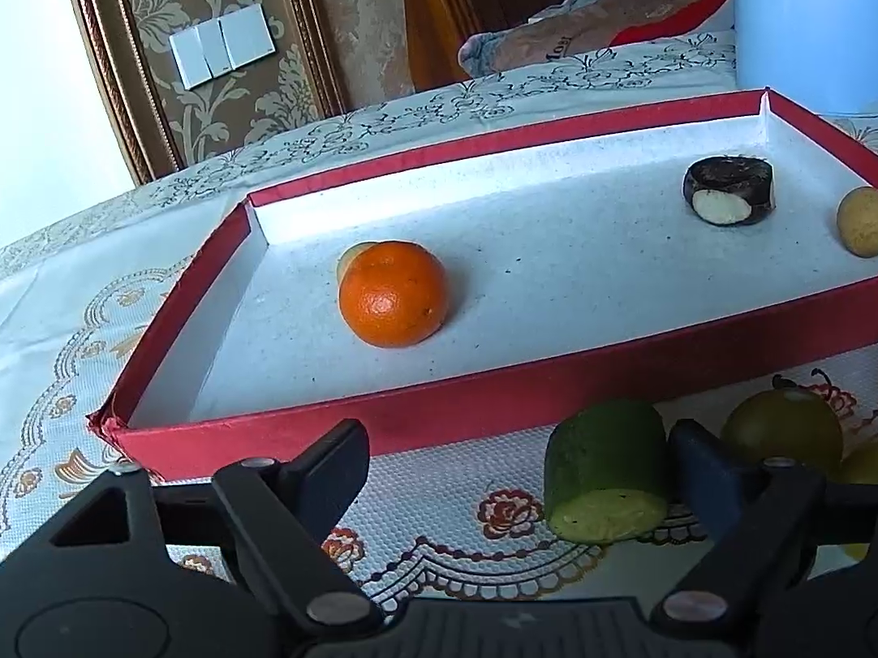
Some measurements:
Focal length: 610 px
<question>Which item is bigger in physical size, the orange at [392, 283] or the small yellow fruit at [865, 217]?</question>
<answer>The orange.</answer>
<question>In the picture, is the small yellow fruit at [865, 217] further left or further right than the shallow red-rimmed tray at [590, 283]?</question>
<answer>Right.</answer>
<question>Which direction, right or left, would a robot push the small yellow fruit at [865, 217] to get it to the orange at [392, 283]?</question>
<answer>Left.</answer>
